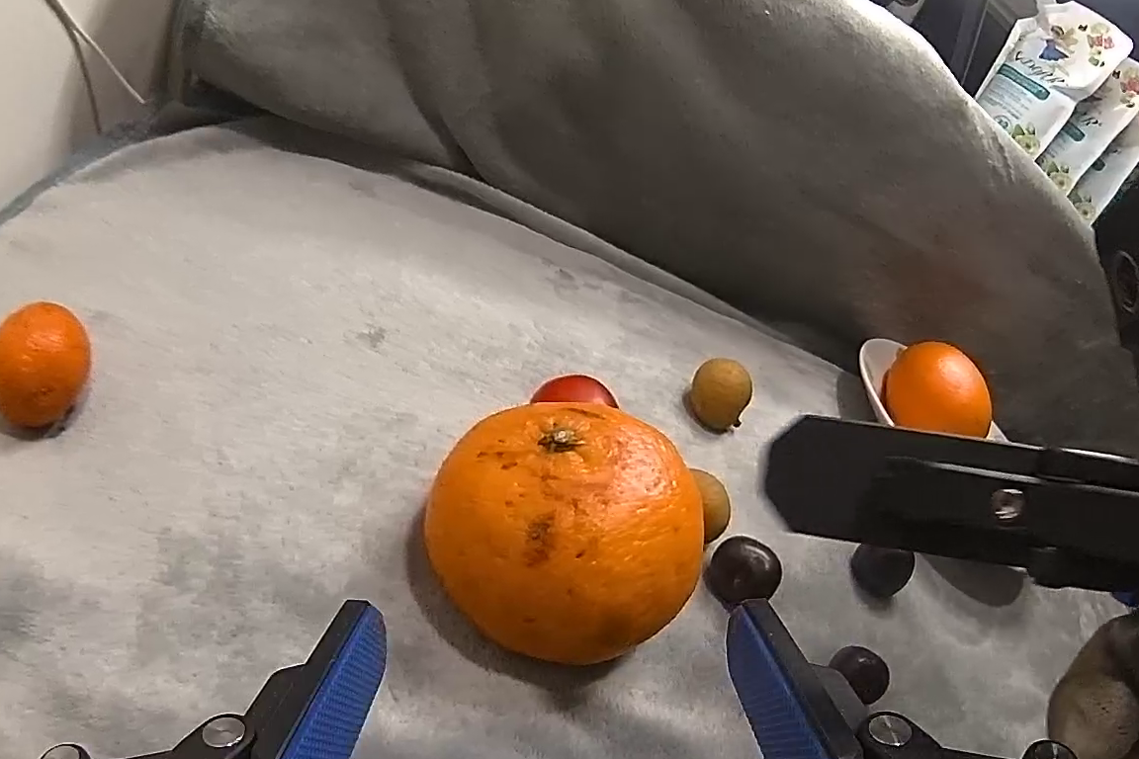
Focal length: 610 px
**Question:** To push the small mandarin at 38,365 toward the large orange at 566,533, which side of the small mandarin at 38,365 does my hand go on, left or right, from the camera's view?
**Answer:** left

**Question:** If this image were projected onto a thin translucent screen, which side of the small mandarin at 38,365 would the large orange at 566,533 seem to be on, left or right, to someone standing beside the projector?
**Answer:** right

